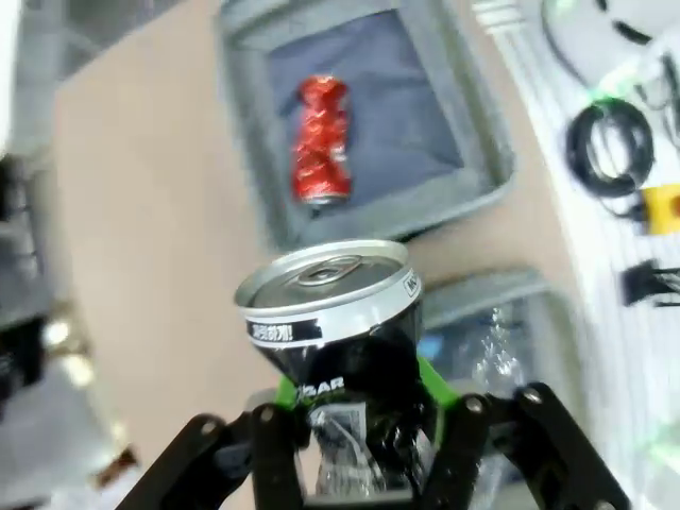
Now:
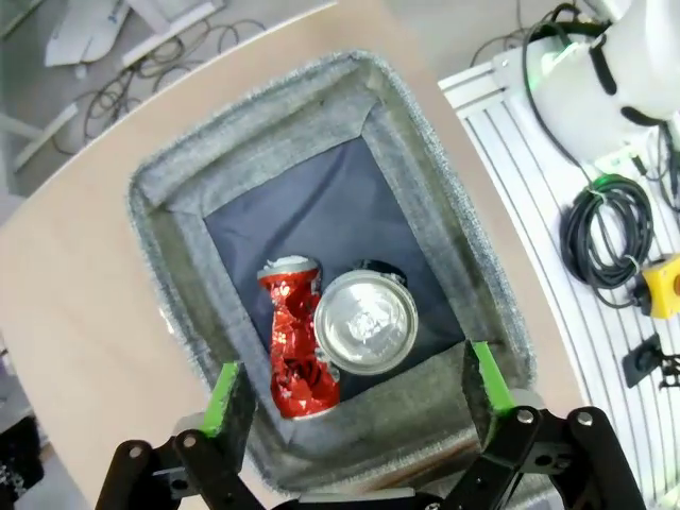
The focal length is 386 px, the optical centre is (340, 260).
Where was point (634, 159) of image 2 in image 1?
[637, 88]
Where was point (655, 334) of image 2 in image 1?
[652, 258]
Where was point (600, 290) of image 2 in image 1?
[601, 197]
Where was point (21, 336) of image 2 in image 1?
[75, 158]
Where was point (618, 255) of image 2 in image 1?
[619, 170]
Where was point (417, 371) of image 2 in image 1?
[417, 189]
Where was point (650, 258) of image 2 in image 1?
[650, 183]
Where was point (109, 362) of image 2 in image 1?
[154, 172]
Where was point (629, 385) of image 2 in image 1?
[626, 303]
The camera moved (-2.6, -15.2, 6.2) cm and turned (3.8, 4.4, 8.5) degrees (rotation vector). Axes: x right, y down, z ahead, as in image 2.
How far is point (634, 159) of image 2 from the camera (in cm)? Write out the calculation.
In image 1: (637, 88)
Lens distortion: too large to triangulate
Depth by eye: about 39.5 cm
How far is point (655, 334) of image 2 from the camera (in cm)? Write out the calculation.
In image 1: (652, 258)
Lens distortion: too large to triangulate
Depth by eye: about 44.0 cm
